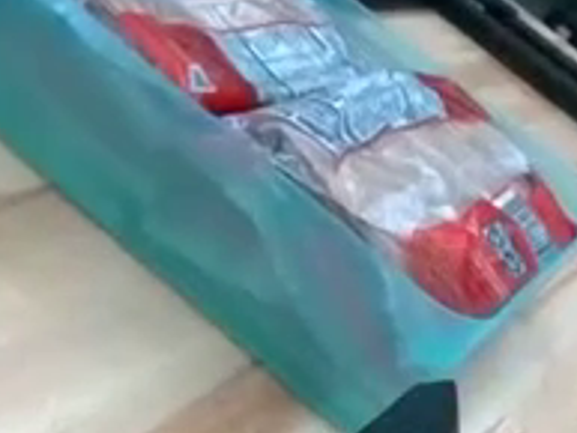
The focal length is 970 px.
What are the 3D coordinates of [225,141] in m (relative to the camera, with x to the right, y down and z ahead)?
(-0.019, -0.024, 0.326)

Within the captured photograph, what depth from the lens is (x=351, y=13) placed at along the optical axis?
469 millimetres

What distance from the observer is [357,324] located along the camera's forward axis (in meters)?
0.320

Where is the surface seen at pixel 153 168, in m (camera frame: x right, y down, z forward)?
(-0.044, -0.016, 0.347)

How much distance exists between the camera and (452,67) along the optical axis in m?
0.691

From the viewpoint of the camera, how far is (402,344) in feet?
1.031

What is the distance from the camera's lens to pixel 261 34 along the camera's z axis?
0.395 m

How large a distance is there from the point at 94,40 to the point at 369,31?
0.161m

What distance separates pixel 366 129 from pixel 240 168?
0.061m

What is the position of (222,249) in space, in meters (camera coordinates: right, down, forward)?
(-0.021, 0.011, 0.341)

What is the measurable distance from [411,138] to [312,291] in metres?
0.087

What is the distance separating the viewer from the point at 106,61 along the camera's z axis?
0.343 metres

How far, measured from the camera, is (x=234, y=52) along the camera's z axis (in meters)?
0.370

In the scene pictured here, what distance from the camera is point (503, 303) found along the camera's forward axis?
347mm

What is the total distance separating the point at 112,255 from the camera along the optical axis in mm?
373
